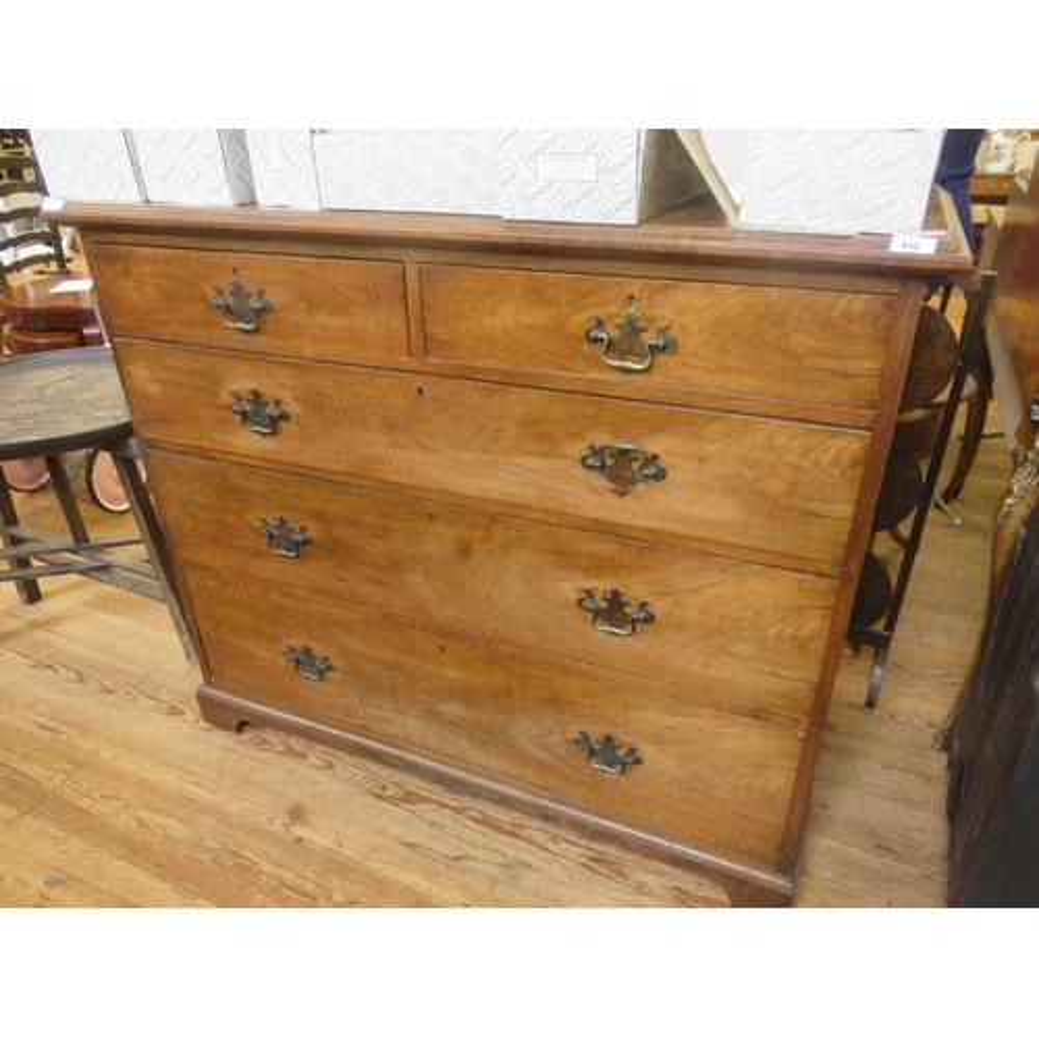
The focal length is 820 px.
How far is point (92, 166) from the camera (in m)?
1.224
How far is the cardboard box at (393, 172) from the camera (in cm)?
105.3
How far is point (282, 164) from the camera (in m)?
1.118
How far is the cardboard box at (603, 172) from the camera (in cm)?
95.0
